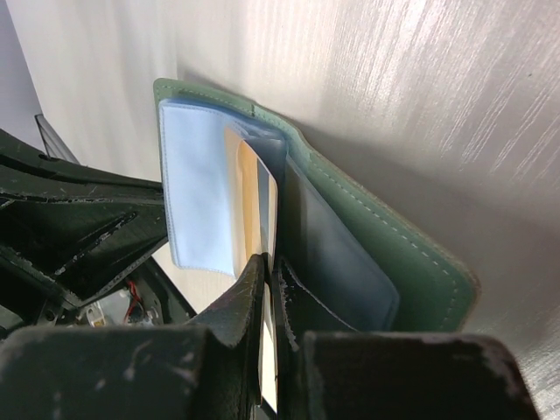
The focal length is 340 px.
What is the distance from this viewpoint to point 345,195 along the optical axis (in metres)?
0.111

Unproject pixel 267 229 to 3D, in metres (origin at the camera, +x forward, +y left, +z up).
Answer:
(0.135, 0.005, -0.007)

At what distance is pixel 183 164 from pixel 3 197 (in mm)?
76

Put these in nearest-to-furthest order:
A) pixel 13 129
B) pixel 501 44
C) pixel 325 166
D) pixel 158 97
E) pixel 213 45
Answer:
1. pixel 501 44
2. pixel 325 166
3. pixel 213 45
4. pixel 158 97
5. pixel 13 129

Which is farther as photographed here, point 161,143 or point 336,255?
point 161,143

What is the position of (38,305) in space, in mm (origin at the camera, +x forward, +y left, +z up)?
(170, 121, -47)

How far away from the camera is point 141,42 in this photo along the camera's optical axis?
186mm

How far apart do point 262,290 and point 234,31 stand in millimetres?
95

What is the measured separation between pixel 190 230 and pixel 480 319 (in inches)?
5.20

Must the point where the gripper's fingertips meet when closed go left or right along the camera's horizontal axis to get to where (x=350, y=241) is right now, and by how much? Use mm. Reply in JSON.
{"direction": "right", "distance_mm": 27}

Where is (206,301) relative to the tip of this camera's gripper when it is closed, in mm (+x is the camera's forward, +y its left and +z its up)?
(114, 53, -48)

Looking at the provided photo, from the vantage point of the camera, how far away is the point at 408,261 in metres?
0.102

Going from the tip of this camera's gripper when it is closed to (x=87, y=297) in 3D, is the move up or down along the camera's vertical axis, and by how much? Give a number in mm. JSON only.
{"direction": "down", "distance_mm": 25}

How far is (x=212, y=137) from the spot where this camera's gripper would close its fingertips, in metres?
0.059

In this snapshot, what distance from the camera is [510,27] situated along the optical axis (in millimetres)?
68

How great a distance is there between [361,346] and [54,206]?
0.173 metres

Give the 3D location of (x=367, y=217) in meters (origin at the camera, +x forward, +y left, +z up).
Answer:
(0.108, -0.028, -0.001)

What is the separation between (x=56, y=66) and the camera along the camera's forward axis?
13.43 inches

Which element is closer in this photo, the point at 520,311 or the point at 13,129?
the point at 520,311

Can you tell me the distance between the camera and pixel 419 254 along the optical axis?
0.099 m

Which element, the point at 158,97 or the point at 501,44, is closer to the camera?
the point at 501,44

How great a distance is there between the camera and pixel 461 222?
0.090 meters

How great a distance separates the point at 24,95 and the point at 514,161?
0.621 m

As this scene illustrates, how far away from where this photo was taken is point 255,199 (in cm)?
13.9

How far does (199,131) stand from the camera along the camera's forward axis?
15.0 cm

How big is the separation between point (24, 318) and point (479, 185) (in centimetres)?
19.7

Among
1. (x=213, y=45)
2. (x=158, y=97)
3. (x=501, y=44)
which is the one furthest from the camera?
(x=158, y=97)
